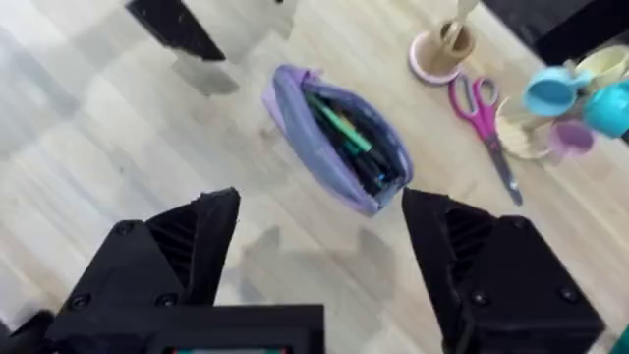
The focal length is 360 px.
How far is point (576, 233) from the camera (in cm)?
52.1
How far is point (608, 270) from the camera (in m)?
0.518
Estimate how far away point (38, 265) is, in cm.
42.0
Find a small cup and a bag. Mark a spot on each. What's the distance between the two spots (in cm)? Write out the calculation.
Small cup: pixel (548, 99), depth ≈ 45.5 cm
Bag: pixel (296, 80), depth ≈ 40.4 cm
Offset in the image plane ≈ 31.7 cm
Depth offset = 45.5 - 40.4 = 5.1 cm
Distance = sqrt(offset in the image plane^2 + depth offset^2) = sqrt(31.7^2 + 5.1^2) = 32.1 cm
